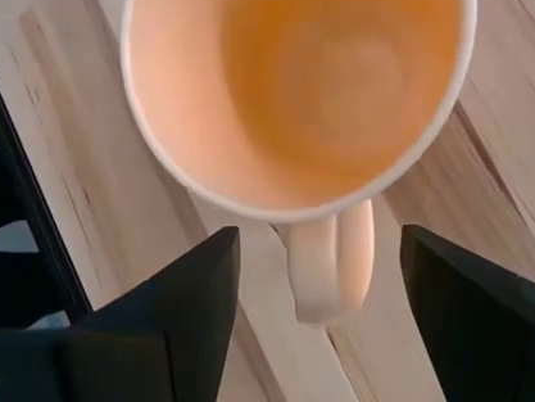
What lateral and vertical jog brings the TCP onto the line toward the mug at (x=298, y=68)?
1. 0.2 inches to the left, then 1.3 inches down
2. 0.2 inches to the left, then 1.3 inches up
2

How far does the hand need to go straight ahead to be even with the mug at (x=298, y=68)?
1. 7.9 inches
2. 16.9 inches
3. 3.7 inches
4. 36.2 inches
3

